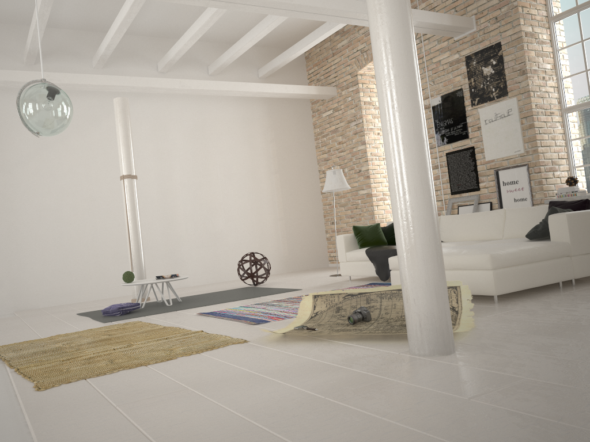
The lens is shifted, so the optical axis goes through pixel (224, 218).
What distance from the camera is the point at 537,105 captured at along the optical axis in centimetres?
699

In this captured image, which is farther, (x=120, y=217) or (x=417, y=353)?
(x=120, y=217)

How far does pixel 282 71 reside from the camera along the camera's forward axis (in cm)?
1102

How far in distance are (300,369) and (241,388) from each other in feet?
1.34

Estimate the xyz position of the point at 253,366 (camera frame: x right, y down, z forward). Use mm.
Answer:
(168, 857, 2970)

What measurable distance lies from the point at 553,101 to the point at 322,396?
6.85 meters

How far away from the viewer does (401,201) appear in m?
2.83

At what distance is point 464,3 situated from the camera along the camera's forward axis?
7.73 meters

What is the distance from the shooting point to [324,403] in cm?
218

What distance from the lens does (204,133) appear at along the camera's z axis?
10.1 metres

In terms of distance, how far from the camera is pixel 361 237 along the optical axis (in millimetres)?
7324

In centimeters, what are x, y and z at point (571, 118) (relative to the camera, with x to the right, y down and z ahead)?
(484, -139, 715)

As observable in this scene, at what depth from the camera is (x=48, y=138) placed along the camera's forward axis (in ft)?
28.6

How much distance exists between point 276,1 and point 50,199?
16.2 ft

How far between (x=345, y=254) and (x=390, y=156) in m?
4.64

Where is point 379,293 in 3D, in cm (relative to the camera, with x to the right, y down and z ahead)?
(128, 62, 422)

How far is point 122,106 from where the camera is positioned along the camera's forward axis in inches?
306

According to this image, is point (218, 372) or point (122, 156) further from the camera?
point (122, 156)

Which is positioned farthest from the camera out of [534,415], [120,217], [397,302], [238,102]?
[238,102]

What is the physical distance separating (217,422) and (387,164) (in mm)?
1694

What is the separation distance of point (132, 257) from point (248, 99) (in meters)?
4.58

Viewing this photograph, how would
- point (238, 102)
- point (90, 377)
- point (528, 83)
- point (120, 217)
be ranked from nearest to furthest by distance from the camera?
1. point (90, 377)
2. point (528, 83)
3. point (120, 217)
4. point (238, 102)

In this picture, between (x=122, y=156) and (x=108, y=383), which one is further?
(x=122, y=156)
